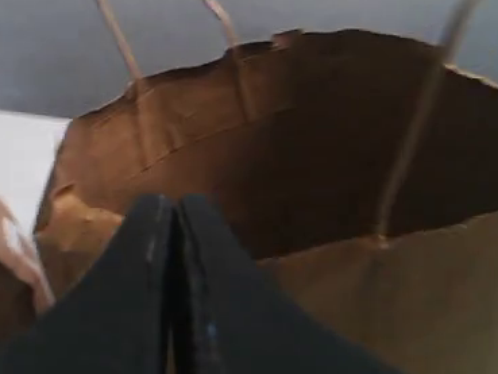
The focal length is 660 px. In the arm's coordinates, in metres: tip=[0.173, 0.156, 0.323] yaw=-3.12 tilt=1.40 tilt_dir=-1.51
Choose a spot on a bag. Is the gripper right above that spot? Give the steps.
Bag: at (340, 185)
Going straight down, the gripper lands: below the image
Gap right in the image ≈ 0.083 m
Gap up in the image ≈ 0.251 m
Image right, in the arm's axes = (cos(yaw), sin(yaw)) = (cos(-3.12), sin(-3.12)) = (-1.000, -0.022)
Image up, in the arm's axes = (-sin(yaw), cos(yaw)) = (0.022, -1.000)
Move = gap right * image right + gap up * image up = 0.083 * (-1.000, -0.022) + 0.251 * (0.022, -1.000) = (-0.077, -0.253) m
Target = tip + move = (0.173, 0.156) + (-0.077, -0.253) = (0.096, -0.097) m
Distance to move = sqrt((-0.077)^2 + (-0.253)^2) = 0.264 m
Lined up (within 0.02 m)? 0.264 >= 0.02, so no
